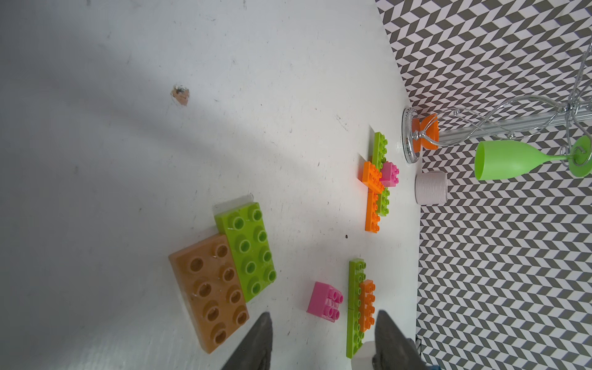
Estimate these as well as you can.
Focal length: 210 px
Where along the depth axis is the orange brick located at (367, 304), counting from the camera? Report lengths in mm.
The depth is 304 millimeters.
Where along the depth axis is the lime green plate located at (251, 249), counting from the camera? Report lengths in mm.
The depth is 158 millimeters.
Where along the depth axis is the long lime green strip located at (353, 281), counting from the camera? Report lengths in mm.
The depth is 298 millimeters.
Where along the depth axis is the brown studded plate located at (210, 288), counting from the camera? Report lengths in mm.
The depth is 130 millimeters.
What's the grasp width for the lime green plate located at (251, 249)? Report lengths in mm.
Around 29 millimeters, I'd say.
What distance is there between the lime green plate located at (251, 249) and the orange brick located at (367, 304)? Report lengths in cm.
Around 22 centimeters.
